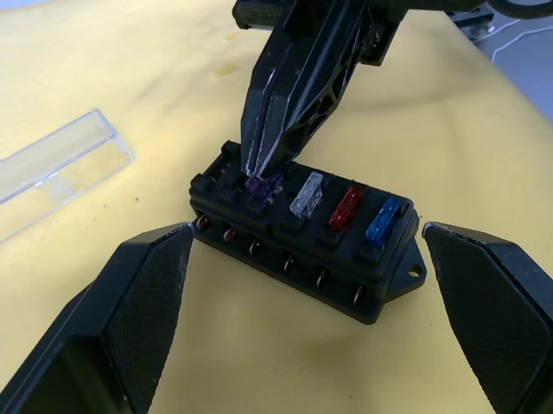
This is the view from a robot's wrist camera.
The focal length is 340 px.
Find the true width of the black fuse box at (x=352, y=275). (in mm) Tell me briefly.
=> 48 millimeters wide.
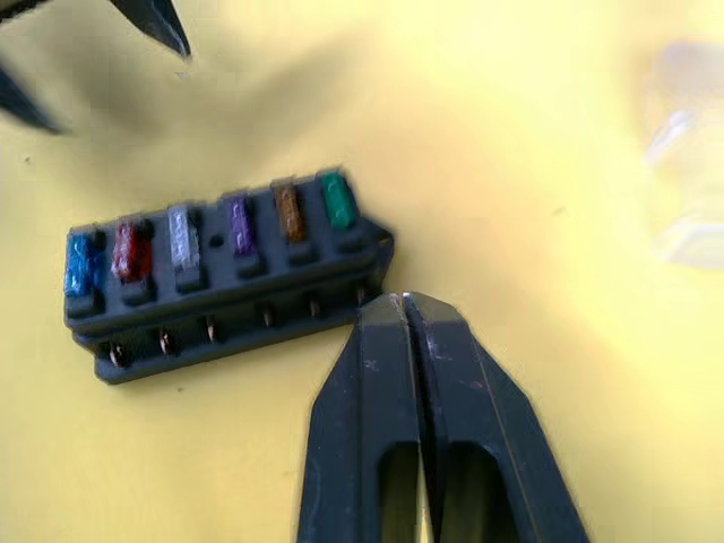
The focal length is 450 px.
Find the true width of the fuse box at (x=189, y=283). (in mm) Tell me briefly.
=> 47 millimeters wide.
